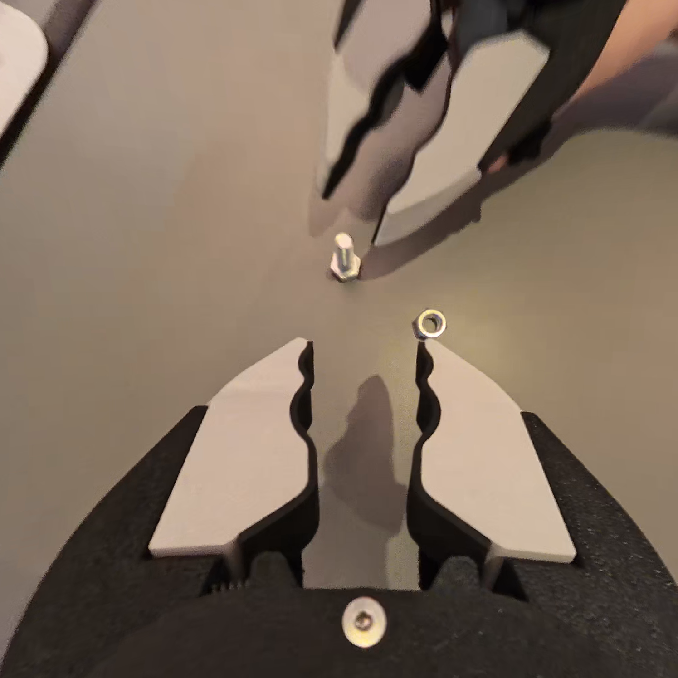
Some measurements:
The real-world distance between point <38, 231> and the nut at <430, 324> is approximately 9.5 inches.
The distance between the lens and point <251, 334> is 8.7 inches.
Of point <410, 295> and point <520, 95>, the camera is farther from point <410, 295>.
